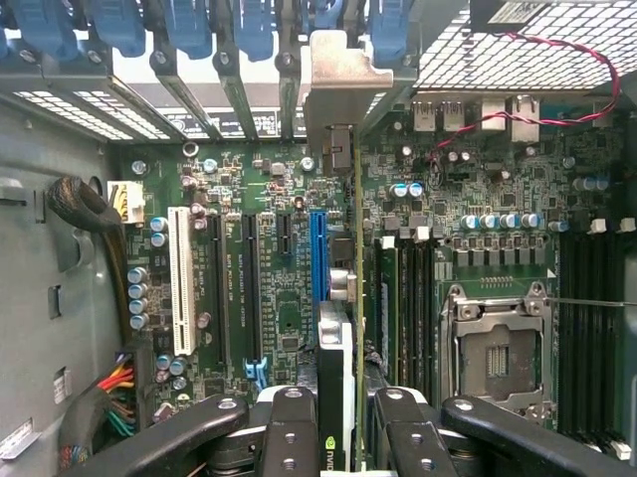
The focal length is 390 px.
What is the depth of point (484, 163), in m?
0.248
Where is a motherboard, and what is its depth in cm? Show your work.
Position in the image: (240, 240)
Edges: (127, 253), (560, 273)
Apparent size = √((560 - 127)² + (273 - 253)²) = 433 px
Real size ≈ 27.5 cm
Depth = focal length · real size / apparent size = 390 · 27.5 / 433 = 24.8 cm
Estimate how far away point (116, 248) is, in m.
0.224
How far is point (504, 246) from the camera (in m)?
0.252
